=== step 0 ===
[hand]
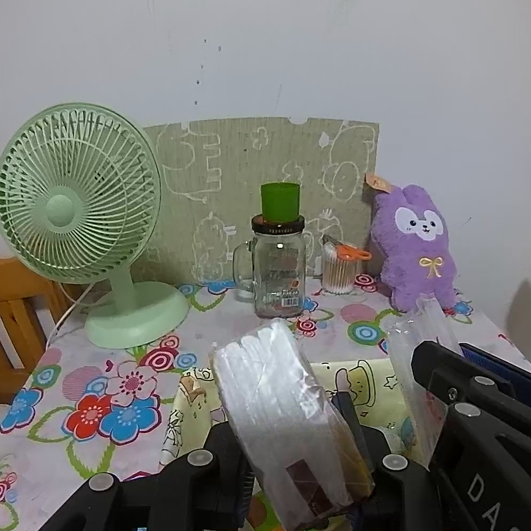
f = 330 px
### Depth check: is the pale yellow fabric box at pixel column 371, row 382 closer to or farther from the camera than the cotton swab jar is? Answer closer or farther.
closer

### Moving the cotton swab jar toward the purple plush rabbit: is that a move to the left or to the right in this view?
right

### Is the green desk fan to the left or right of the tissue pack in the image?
left

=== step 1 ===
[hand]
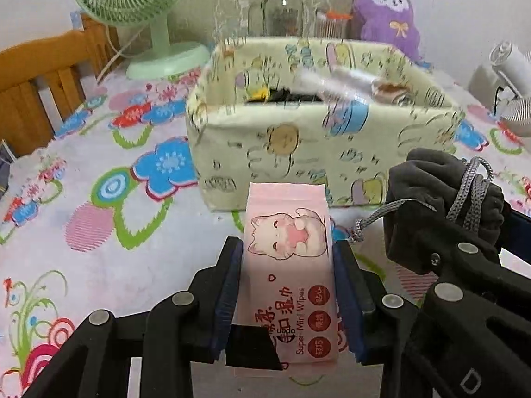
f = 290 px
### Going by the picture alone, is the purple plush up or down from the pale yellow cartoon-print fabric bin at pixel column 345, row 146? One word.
up

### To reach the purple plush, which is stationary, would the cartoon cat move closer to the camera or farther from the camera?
farther

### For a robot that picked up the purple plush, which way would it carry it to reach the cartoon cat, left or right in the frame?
left

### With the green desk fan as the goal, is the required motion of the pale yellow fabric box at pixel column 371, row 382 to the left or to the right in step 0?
left

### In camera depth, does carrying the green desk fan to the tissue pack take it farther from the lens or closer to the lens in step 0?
closer

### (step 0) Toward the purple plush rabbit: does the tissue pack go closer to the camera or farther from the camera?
farther

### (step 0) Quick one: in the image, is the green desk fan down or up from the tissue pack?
up

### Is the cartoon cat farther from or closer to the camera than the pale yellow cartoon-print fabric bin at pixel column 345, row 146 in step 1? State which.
closer

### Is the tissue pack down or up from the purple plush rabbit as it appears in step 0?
down

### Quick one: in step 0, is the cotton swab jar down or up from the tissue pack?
up

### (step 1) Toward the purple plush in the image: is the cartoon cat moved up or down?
up

